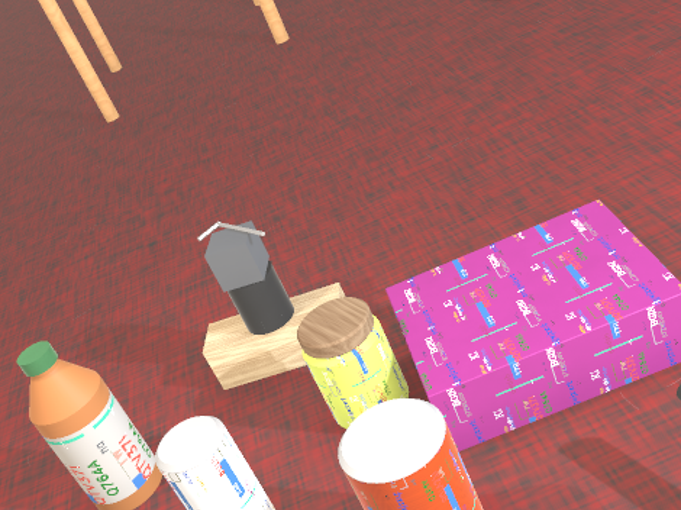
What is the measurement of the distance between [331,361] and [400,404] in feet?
0.423

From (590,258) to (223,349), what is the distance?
1.155 feet

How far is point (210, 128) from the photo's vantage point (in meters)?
1.550

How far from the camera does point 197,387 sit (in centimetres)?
90.5

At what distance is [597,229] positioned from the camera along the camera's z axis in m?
0.761

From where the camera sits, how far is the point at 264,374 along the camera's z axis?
34.39 inches

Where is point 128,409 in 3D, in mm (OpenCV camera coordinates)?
(-221, 160, 920)

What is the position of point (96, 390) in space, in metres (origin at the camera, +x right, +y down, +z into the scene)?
(-0.206, 0.114, 0.746)

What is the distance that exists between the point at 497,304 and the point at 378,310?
194 mm

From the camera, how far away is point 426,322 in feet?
2.437

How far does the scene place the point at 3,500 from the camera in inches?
34.20

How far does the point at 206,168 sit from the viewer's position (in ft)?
4.592

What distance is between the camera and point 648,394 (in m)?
0.672

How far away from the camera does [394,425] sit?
1.906 ft

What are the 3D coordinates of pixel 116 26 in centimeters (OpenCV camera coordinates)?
(-64.4, -65.5, 258.7)
